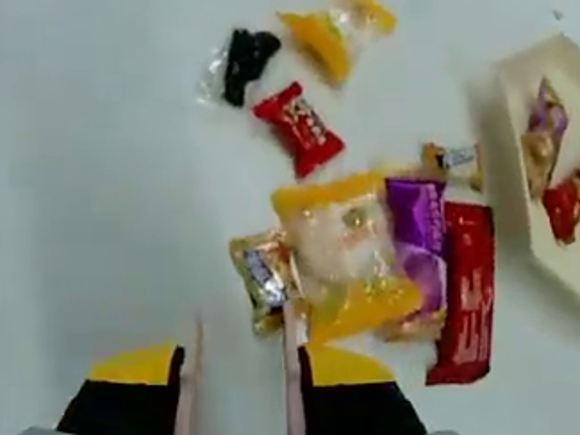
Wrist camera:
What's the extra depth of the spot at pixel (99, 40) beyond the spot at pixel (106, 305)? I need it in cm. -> 3.0 centimeters
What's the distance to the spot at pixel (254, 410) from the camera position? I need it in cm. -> 15.6 centimeters
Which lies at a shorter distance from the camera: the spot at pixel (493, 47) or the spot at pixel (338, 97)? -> the spot at pixel (338, 97)
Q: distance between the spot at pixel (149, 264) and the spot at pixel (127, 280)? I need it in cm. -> 1.3 centimeters
